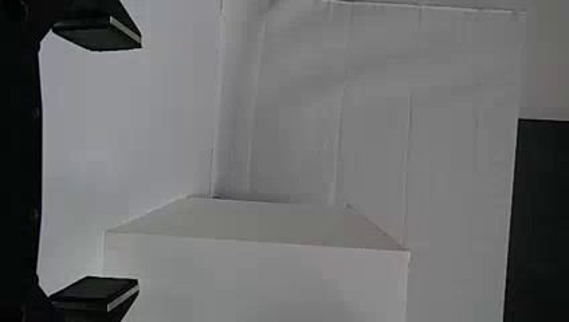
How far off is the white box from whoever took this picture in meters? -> 0.381 meters.
